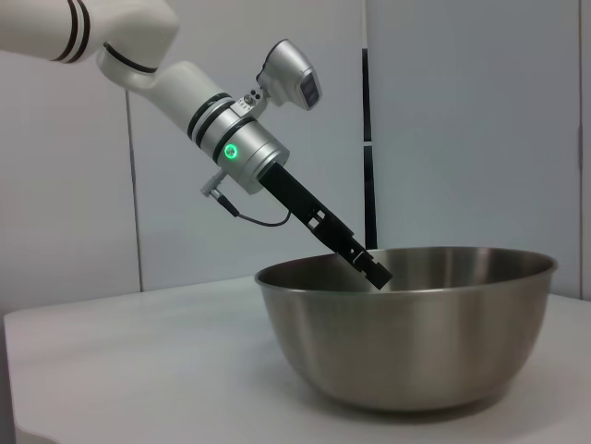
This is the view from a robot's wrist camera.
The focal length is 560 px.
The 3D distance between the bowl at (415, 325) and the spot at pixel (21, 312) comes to 62.5 centimeters.
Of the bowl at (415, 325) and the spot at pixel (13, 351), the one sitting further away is the spot at pixel (13, 351).
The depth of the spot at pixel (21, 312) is 77.9 centimeters.
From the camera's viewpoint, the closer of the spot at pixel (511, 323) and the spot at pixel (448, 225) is the spot at pixel (511, 323).
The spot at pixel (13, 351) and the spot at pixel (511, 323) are 51.1 centimeters apart.
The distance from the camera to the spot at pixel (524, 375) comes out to 47.6 centimeters.
